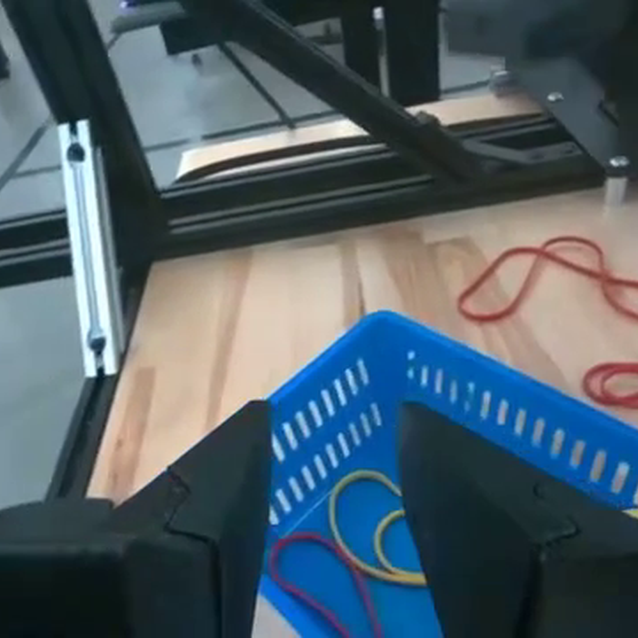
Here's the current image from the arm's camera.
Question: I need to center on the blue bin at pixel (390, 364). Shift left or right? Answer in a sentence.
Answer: For alignment with the blue bin, the direction of travel is right.

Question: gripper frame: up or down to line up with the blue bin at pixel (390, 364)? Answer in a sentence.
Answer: To aim directly at the blue bin at pixel (390, 364), the end effector must shift, in its own frame, down.

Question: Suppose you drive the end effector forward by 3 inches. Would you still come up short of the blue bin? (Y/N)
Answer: Y.

